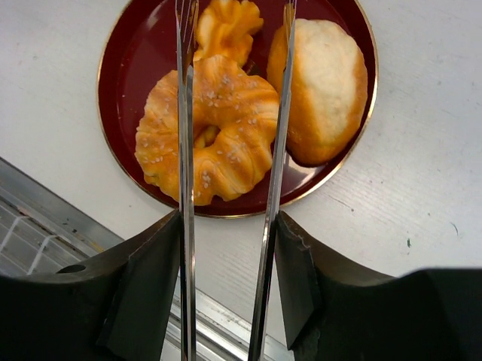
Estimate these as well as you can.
Q1. How far ahead along the tool axis is the dark red plate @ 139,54 from the TCP in cm?
A1. 26.5 centimeters.

Q2. Is the golden-orange bun @ 330,78 less than 30 centimeters from where the fingers end? Yes or no?
A2. Yes.

Q3. gripper to the dark red plate: go left or go right?
A3. Left.

